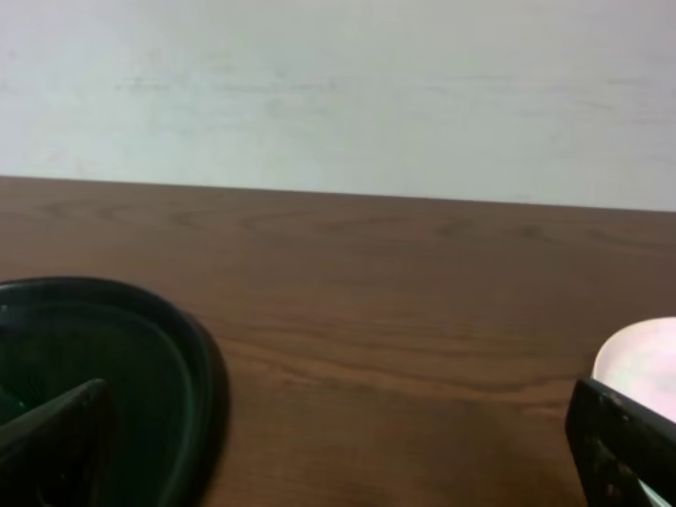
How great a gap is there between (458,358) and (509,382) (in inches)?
1.58

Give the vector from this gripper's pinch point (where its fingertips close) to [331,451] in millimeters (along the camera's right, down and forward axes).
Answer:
(-3, 89, 189)

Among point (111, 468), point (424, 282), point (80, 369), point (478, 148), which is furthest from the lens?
point (478, 148)

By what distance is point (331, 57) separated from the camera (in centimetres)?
54.4

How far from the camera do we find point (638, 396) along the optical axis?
287 mm

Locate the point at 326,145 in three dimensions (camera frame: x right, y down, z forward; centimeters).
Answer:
(-1.6, -14.2, 60.1)

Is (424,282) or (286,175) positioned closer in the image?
(424,282)

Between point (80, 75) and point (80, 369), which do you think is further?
point (80, 75)

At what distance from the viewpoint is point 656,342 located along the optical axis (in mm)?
299

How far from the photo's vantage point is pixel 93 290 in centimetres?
41.9

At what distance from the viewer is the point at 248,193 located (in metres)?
0.660

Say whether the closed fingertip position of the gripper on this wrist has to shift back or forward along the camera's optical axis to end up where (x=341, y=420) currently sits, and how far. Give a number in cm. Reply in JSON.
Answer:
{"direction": "forward", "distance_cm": 20.9}

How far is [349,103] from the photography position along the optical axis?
1.862 feet

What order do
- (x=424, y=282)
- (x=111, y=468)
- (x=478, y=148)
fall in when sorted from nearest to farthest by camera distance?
1. (x=111, y=468)
2. (x=424, y=282)
3. (x=478, y=148)

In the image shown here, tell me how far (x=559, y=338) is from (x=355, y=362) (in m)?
0.165

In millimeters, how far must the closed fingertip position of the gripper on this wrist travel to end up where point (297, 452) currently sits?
210

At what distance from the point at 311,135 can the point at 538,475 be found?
1.520 feet

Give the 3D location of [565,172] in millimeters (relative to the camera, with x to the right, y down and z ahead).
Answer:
(276, -98, 555)

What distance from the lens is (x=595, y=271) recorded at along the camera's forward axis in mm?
448

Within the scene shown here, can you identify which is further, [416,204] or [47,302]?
[416,204]

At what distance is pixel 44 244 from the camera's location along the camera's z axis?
1.802 ft

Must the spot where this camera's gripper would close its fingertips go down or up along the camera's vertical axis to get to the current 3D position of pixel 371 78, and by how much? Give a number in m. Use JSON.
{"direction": "up", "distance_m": 0.245}

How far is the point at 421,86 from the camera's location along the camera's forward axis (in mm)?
539

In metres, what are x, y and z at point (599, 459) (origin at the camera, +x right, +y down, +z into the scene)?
(0.049, 0.039, 0.086)

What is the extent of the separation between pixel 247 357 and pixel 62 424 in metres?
0.290

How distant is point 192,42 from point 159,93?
87 millimetres

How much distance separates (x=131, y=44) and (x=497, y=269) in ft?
1.746
